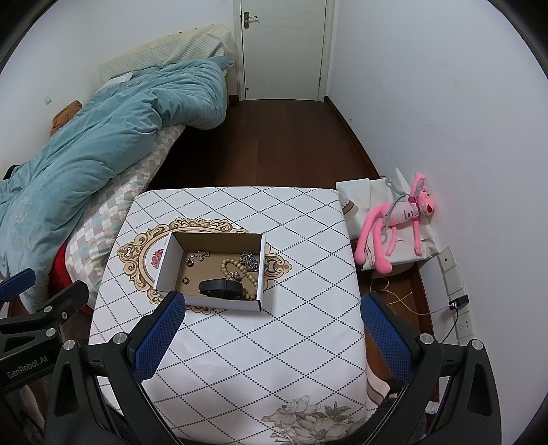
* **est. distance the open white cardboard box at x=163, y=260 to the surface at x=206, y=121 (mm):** 916
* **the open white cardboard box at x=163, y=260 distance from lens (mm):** 331
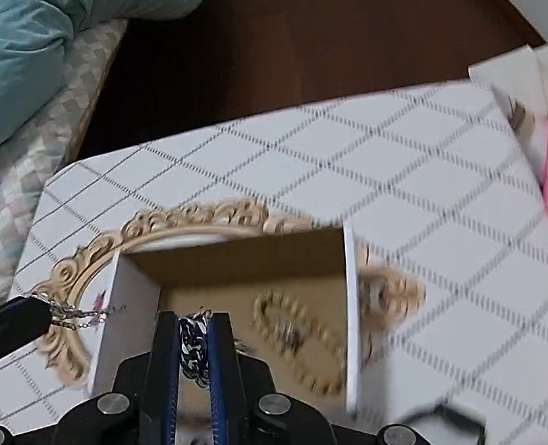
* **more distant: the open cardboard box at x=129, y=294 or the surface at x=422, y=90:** surface at x=422, y=90
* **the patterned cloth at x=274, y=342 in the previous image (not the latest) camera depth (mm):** 321
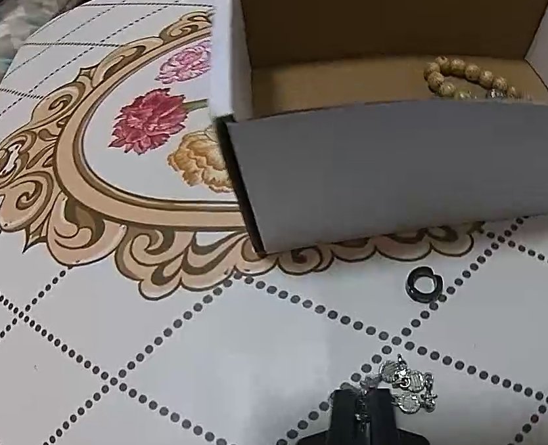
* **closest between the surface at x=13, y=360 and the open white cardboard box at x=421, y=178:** open white cardboard box at x=421, y=178
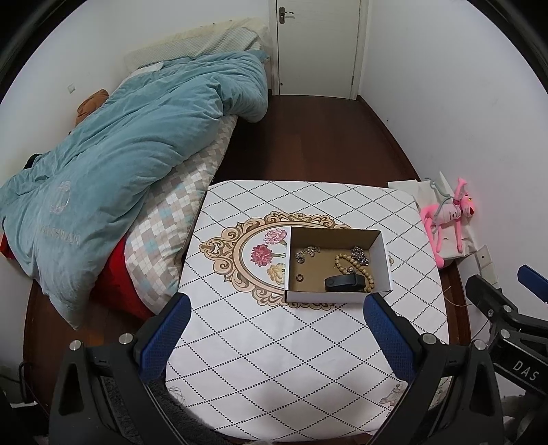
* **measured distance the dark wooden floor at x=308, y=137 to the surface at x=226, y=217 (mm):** 1190
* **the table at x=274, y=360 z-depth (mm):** 306
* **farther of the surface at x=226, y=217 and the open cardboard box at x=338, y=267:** surface at x=226, y=217
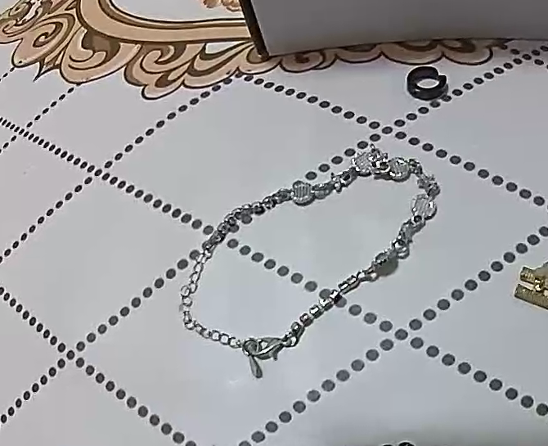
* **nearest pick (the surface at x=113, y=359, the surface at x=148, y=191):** surface at x=113, y=359
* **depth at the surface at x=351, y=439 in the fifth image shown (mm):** 120
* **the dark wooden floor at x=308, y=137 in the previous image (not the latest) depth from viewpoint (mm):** 1399
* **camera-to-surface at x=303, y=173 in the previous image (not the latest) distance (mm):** 1188
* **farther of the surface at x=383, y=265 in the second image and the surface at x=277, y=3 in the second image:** surface at x=277, y=3 in the second image
